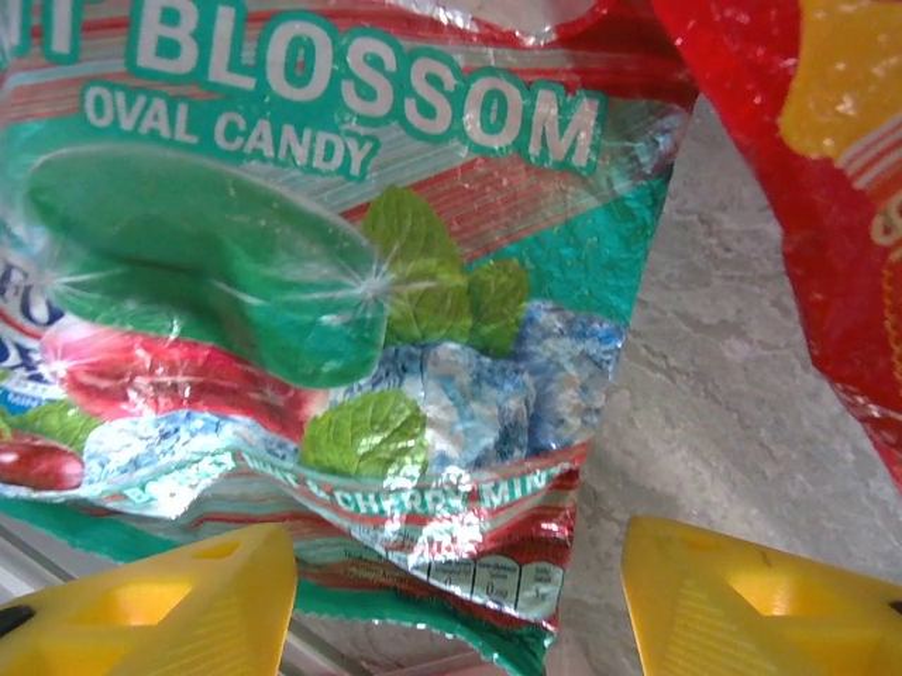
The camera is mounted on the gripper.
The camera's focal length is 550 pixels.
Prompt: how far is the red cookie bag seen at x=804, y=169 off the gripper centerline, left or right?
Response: Roughly 0.035 metres right for the red cookie bag seen at x=804, y=169.

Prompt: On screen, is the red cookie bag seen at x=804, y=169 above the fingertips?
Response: Yes.

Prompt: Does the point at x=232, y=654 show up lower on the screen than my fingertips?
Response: Yes.

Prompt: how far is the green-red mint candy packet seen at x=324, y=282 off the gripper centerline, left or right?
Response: Roughly 0.018 metres left for the green-red mint candy packet seen at x=324, y=282.

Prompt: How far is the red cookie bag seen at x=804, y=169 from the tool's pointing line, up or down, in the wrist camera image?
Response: Jog 0.064 metres up.

